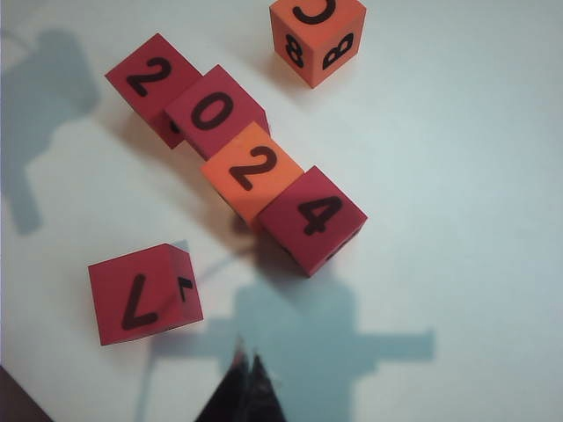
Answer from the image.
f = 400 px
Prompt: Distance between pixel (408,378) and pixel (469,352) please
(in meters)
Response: 0.046 m

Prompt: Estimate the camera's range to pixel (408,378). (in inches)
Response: 10.8 in

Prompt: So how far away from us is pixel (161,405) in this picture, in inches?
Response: 10.9 in

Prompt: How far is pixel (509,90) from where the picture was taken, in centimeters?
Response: 32.2 cm

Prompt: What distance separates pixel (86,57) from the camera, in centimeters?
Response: 34.9 cm

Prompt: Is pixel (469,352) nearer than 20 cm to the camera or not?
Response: Nope

